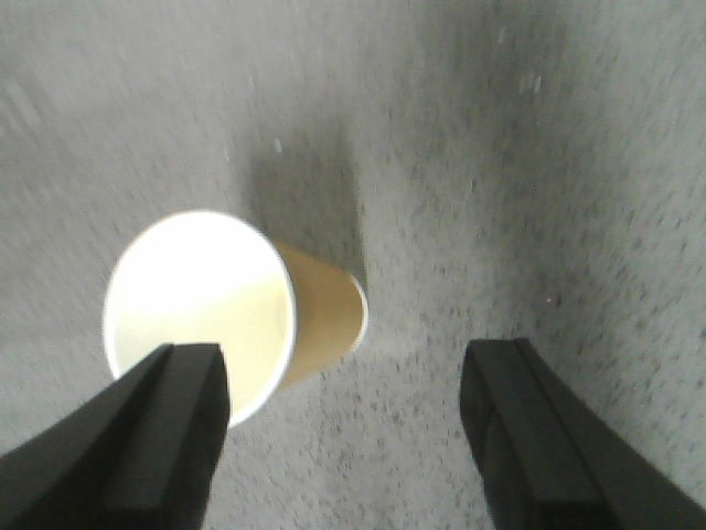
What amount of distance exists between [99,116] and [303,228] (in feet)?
0.69

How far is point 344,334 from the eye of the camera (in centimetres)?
27.8

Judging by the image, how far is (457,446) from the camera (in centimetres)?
30.0

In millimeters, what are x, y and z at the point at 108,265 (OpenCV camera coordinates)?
(-176, 17, 415)

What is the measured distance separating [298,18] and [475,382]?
33.7 cm

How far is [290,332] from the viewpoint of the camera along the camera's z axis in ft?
0.68

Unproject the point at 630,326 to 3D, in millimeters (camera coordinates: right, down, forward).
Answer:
(145, 41, 275)

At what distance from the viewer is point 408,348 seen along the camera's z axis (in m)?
0.32

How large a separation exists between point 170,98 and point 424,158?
20.8cm

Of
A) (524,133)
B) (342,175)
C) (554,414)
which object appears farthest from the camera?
(342,175)

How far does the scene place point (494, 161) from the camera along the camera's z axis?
31.4 cm

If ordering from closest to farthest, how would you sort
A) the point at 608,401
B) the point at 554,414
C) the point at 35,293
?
the point at 554,414 < the point at 608,401 < the point at 35,293

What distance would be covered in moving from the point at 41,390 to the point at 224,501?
0.18 metres

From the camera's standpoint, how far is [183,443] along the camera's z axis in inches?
3.24

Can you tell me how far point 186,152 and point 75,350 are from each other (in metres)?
0.17

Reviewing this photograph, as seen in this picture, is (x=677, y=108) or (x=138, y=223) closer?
(x=677, y=108)

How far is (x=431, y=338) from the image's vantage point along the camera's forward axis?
31.2cm

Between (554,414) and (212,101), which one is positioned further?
(212,101)

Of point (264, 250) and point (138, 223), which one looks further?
point (138, 223)

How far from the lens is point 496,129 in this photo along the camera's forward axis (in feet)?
1.04

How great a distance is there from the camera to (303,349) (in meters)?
0.23

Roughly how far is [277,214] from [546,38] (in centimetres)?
19.5

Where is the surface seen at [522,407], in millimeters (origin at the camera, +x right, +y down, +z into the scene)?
(30, 27, 91)
